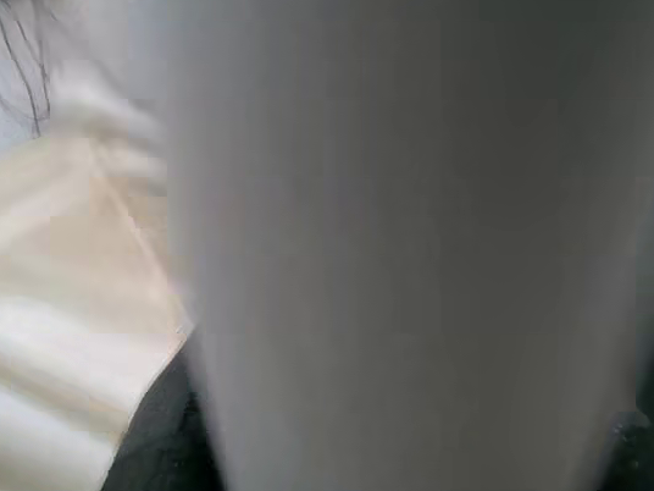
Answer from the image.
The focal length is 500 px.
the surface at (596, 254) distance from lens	5.0 centimeters
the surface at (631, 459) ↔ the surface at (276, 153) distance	5.9 centimeters
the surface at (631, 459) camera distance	6.4 centimeters
